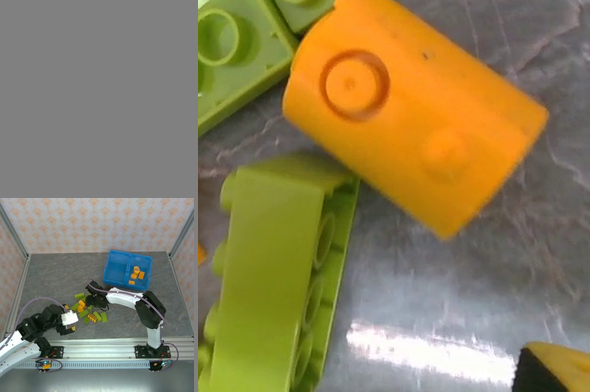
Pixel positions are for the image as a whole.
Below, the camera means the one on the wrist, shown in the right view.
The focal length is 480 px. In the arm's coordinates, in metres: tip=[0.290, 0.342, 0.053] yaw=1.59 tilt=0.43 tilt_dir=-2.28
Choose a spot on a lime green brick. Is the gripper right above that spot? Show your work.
Lime green brick: at (266, 312)
Where the gripper would land: (382, 296)
Gap right in the image ≈ -0.017 m
Gap up in the image ≈ 0.006 m, ignoring height (the point only appears below the landing spot because of the viewpoint)
Image right, in the arm's axes = (cos(yaw), sin(yaw)) = (cos(1.59), sin(1.59)) = (-0.019, 1.000)
Image up, in the arm's axes = (-sin(yaw), cos(yaw)) = (-1.000, -0.019)
Move = gap right * image right + gap up * image up = -0.017 * (-0.019, 1.000) + 0.006 * (-1.000, -0.019) = (-0.006, -0.017) m
New position = tip + move = (0.290, 0.342) + (-0.006, -0.017) = (0.284, 0.325) m
Distance to move = sqrt((-0.006)^2 + (-0.017)^2) = 0.018 m
Lined up (within 0.02 m)? 0.018 < 0.02, so yes
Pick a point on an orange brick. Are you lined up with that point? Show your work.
Orange brick: at (412, 110)
Where the gripper would land: (382, 296)
Gap right in the image ≈ 0.013 m
Gap up in the image ≈ 0.049 m
Image right, in the arm's axes = (cos(yaw), sin(yaw)) = (cos(1.59), sin(1.59)) = (-0.019, 1.000)
Image up, in the arm's axes = (-sin(yaw), cos(yaw)) = (-1.000, -0.019)
Move = gap right * image right + gap up * image up = 0.013 * (-0.019, 1.000) + 0.049 * (-1.000, -0.019) = (-0.049, 0.012) m
New position = tip + move = (0.290, 0.342) + (-0.049, 0.012) = (0.241, 0.354) m
Distance to move = sqrt((-0.049)^2 + 0.012^2) = 0.050 m
Lined up (within 0.02 m)? 0.050 >= 0.02, so no
